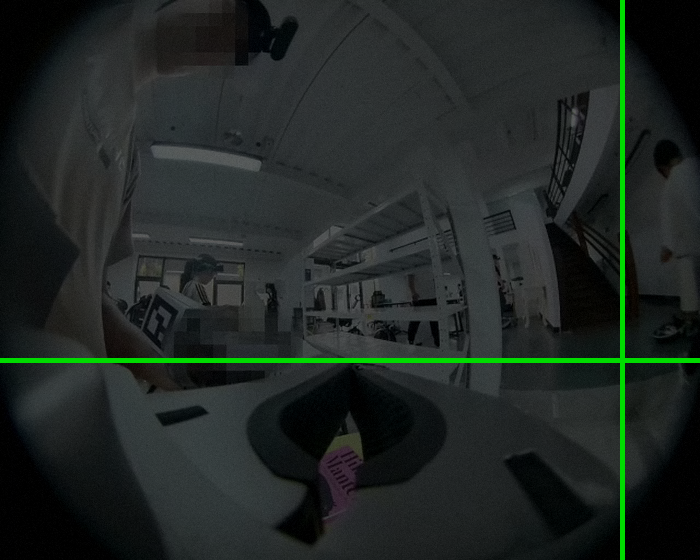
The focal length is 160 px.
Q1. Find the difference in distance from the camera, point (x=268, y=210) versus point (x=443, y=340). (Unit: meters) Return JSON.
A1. {"result_m": 2.06}

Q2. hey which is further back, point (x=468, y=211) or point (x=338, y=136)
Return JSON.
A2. {"result": "point (x=338, y=136)"}

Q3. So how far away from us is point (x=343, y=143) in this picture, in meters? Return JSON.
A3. {"result_m": 1.65}

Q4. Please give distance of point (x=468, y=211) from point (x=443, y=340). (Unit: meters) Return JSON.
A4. {"result_m": 1.03}

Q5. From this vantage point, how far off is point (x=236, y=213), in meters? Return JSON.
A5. {"result_m": 2.78}

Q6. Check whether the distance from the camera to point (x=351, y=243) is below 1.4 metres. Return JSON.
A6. {"result": false}

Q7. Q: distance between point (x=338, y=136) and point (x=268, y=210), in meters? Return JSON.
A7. {"result_m": 2.00}

